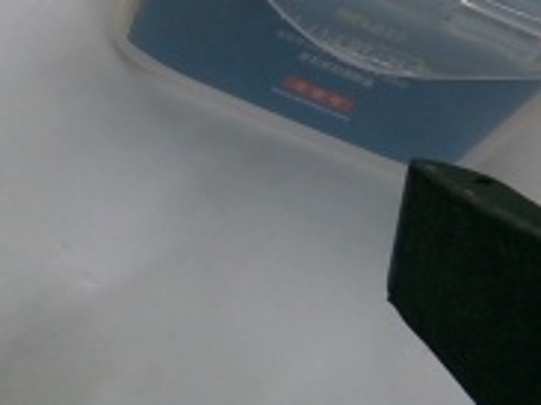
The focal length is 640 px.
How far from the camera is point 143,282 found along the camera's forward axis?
5.72 inches

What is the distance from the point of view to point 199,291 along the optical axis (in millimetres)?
151

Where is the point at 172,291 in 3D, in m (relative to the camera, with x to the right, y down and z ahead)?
(-0.023, 0.021, 0.147)

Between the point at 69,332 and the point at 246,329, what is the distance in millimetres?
42

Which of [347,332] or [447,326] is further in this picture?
[347,332]

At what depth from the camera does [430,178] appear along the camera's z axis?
0.352ft

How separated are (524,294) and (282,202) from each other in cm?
9.3

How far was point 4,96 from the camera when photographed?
15.6 cm

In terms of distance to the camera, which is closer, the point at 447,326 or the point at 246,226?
the point at 447,326

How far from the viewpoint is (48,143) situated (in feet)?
0.506

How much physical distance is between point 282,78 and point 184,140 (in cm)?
3.3

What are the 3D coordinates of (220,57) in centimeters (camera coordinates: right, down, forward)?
(-1.4, -4.0, 18.1)

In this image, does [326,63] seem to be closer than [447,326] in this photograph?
No

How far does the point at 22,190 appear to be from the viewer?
0.471 ft

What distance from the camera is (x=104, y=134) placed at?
0.538 ft

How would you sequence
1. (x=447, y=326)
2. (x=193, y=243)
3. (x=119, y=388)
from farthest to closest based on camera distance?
(x=193, y=243) > (x=119, y=388) > (x=447, y=326)

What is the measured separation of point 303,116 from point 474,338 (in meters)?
0.107

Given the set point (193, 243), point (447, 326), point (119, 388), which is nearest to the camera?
point (447, 326)

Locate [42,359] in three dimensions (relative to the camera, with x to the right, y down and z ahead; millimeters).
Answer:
(-46, 32, 125)

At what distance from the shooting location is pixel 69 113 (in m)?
0.162

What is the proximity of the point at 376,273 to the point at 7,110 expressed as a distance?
10.5 cm

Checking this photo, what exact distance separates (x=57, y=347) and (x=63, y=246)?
24 millimetres

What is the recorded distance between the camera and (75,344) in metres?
0.129
